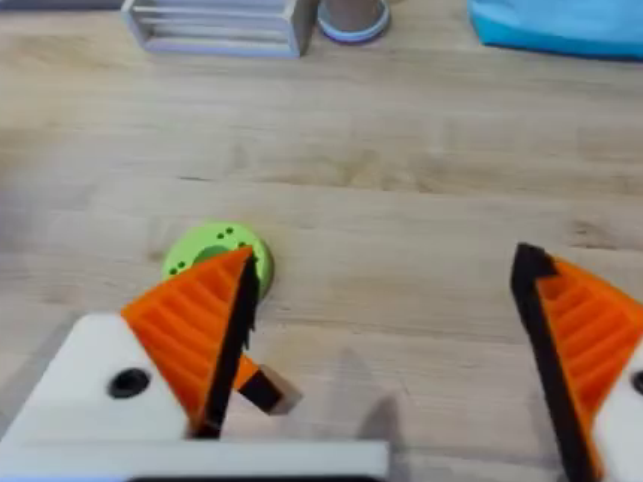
1. Which sits in front relative to the camera, the spot at pixel 376,429 or the spot at pixel 376,127?
A: the spot at pixel 376,127
B: the spot at pixel 376,429
B
2. the depth at the spot at pixel 443,460?
A: 1879 mm
B: 390 mm
C: 856 mm
D: 178 mm
B
3. The spot at pixel 499,103 is how far from the camera?
A: 531 mm
B: 124 mm
C: 256 mm
D: 1098 mm
A
